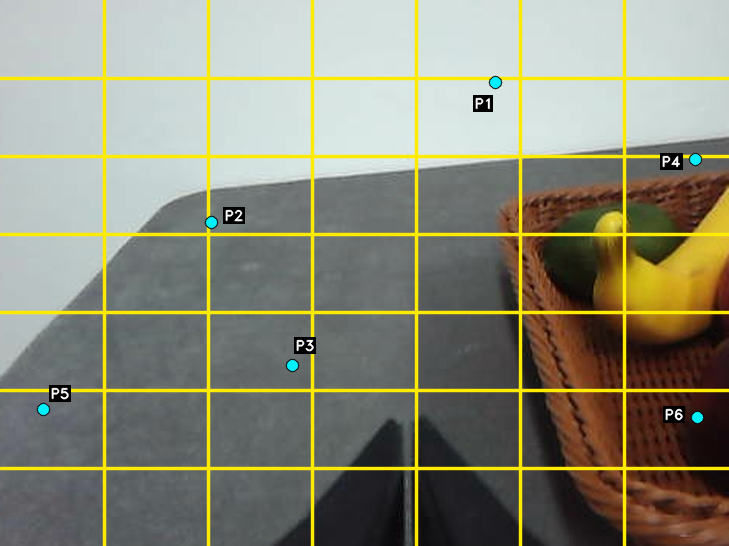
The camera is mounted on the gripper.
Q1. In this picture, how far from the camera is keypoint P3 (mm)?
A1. 424

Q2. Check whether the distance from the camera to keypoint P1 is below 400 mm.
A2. No.

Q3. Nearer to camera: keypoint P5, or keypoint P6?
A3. keypoint P6

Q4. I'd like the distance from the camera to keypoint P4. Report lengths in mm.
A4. 663

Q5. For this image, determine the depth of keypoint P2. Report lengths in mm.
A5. 685

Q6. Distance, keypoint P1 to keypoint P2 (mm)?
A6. 314

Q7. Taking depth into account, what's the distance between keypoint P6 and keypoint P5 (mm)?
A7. 351

